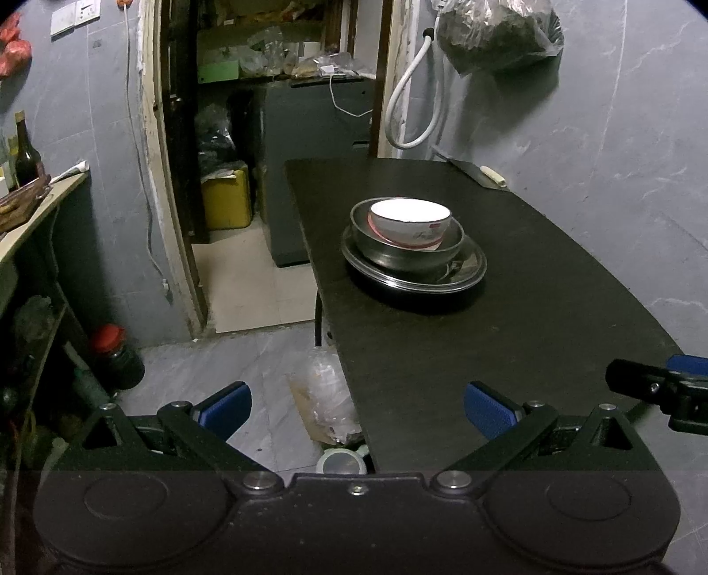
point <333, 130> depth estimate: 122.2 centimetres
depth at point <489, 262>: 42.3 centimetres
nearer item, point <552, 357> vs point <127, 433>: point <127, 433>
